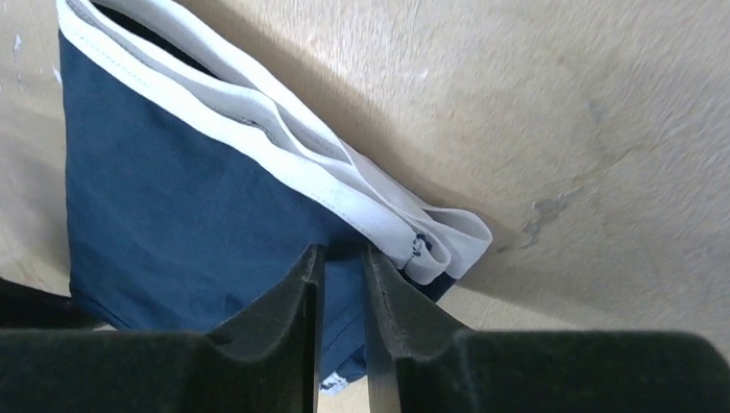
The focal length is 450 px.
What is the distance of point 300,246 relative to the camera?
0.516ft

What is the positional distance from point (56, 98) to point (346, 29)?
0.482ft

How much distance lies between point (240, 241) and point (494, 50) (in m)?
0.12

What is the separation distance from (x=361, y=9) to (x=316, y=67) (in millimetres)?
21

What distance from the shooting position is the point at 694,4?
3.16 inches

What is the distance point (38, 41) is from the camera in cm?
16.9

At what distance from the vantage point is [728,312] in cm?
10.9

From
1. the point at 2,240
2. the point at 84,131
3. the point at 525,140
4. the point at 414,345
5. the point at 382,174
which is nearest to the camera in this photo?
the point at 414,345

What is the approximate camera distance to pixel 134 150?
0.17 metres

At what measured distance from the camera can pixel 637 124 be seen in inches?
3.74

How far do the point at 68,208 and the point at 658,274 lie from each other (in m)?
0.25

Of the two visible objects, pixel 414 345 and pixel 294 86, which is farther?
pixel 294 86

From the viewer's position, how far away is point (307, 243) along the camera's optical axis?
155 millimetres

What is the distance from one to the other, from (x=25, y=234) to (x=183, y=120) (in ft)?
0.75

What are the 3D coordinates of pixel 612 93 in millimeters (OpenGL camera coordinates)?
(51, 23, -94)

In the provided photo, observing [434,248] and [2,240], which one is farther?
[2,240]

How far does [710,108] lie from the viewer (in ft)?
0.29

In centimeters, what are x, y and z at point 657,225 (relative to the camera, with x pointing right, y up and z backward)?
(6.7, -0.4, -10.5)

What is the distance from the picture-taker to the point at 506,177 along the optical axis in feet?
0.38

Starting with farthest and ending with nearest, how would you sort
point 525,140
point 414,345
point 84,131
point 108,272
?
point 108,272
point 84,131
point 525,140
point 414,345

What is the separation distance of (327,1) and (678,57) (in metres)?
0.07

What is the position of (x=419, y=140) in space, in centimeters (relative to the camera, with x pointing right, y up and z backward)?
(1.4, 1.7, -12.0)
